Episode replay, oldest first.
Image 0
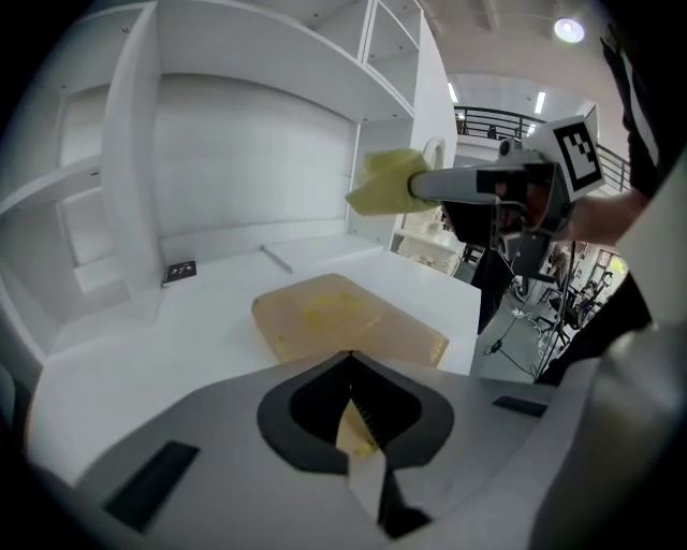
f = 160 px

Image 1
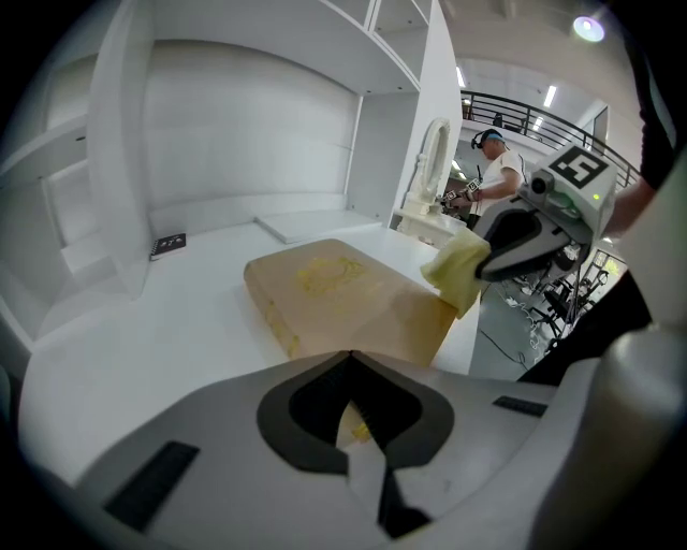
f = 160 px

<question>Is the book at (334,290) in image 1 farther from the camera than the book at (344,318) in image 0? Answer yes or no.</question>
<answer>No.</answer>
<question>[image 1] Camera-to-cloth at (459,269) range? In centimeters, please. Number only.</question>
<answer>14</answer>
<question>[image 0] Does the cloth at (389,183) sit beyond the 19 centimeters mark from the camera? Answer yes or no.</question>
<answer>No.</answer>
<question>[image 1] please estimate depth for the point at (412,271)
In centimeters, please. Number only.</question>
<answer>34</answer>
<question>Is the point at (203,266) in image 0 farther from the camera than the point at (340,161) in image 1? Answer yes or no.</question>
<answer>No.</answer>
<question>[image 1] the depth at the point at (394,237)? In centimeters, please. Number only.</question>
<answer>52</answer>
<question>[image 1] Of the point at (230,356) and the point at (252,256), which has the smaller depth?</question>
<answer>point at (230,356)</answer>
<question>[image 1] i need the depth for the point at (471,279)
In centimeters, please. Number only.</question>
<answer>14</answer>
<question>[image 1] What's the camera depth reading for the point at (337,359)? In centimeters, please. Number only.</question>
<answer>9</answer>
